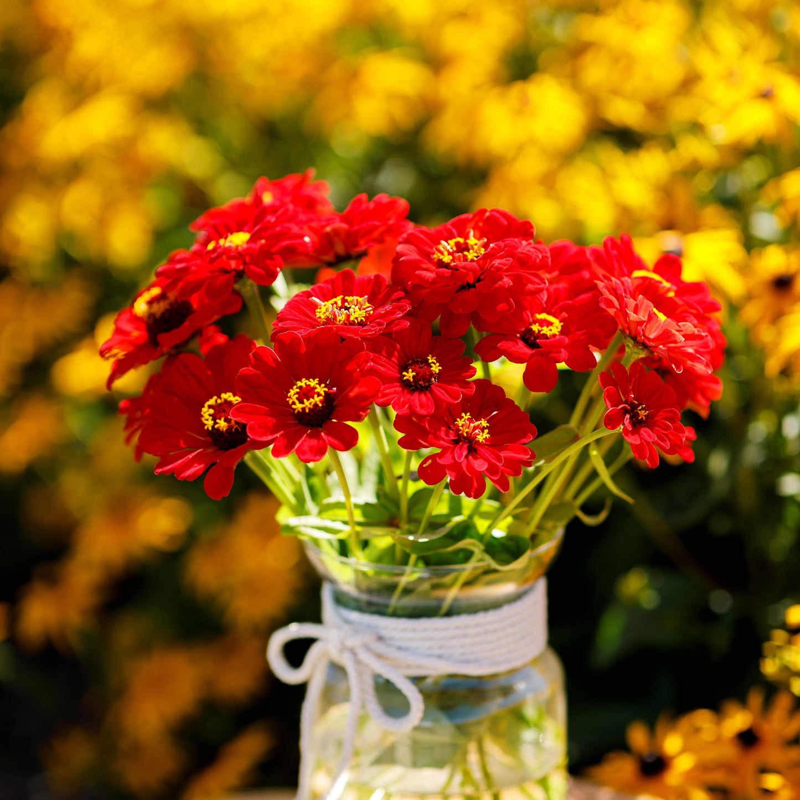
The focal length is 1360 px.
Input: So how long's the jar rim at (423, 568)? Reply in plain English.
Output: around 10.3 centimeters
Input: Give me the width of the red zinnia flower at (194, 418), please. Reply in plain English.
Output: Best guess: 5.9 centimeters.
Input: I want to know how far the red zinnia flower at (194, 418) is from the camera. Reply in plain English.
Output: Close to 52.5 centimeters.
